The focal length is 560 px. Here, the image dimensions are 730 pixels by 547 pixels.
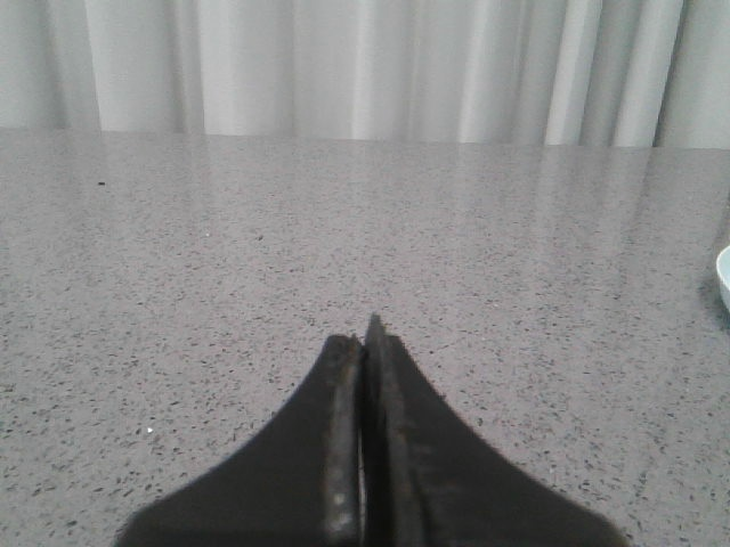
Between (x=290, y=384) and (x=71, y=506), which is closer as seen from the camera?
(x=71, y=506)

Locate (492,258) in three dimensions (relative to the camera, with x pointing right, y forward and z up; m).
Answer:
(0.085, 0.375, -0.007)

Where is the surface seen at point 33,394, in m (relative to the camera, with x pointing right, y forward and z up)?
(-0.139, 0.236, -0.061)

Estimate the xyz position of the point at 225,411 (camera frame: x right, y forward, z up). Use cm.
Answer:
(-5.7, 22.8, -6.7)

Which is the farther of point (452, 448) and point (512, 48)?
point (512, 48)

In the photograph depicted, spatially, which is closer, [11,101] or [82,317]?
[82,317]

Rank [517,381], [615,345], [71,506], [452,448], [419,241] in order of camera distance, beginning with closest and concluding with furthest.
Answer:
[452,448] → [71,506] → [517,381] → [615,345] → [419,241]

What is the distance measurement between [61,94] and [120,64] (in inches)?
3.70

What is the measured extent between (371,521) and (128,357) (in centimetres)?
20.5

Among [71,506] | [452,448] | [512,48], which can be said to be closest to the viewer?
[452,448]

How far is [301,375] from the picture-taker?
0.25m

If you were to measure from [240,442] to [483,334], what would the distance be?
134 mm

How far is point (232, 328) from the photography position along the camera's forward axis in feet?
0.94

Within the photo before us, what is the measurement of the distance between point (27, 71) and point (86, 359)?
558 mm

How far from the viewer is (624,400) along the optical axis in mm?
242

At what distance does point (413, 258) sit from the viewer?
14.66 inches

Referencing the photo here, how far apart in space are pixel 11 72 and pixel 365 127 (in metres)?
0.42

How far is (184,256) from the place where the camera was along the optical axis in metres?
0.36

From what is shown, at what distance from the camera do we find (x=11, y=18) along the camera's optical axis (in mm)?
644

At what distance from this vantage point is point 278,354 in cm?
26.6

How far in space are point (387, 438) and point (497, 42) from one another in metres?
0.64

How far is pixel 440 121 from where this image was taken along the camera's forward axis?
0.69m

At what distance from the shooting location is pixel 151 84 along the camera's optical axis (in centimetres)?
67.9
